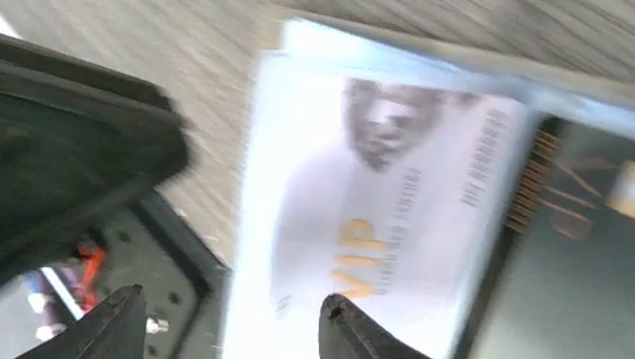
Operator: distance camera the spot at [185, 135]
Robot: 12.5 cm
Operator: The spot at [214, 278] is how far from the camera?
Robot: 24.2 cm
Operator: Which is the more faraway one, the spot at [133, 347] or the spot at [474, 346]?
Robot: The spot at [474, 346]
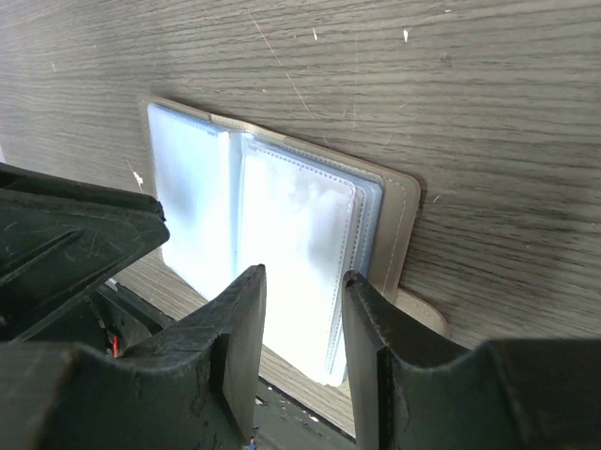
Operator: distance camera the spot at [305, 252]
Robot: 16.3 cm
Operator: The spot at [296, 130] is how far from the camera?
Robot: 15.8 cm
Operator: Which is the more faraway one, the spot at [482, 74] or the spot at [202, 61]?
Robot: The spot at [202, 61]
